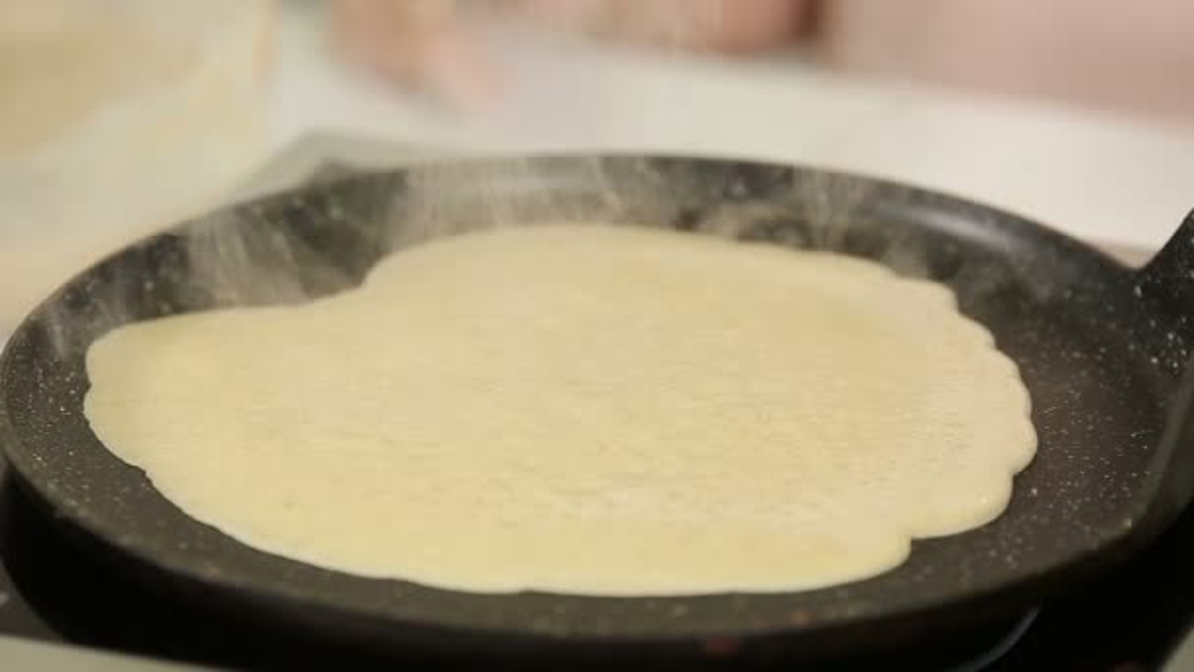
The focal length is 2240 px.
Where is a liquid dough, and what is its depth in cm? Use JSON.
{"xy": [582, 413], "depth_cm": 46.6}
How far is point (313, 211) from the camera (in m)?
0.550
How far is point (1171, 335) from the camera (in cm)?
48.9
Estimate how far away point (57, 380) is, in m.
0.465
